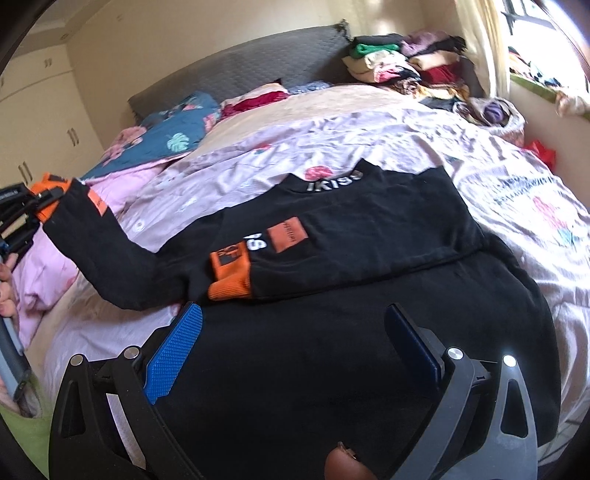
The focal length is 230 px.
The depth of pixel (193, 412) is 148 millimeters.
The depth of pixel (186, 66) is 1442 millimeters.
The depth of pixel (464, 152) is 363 millimeters.
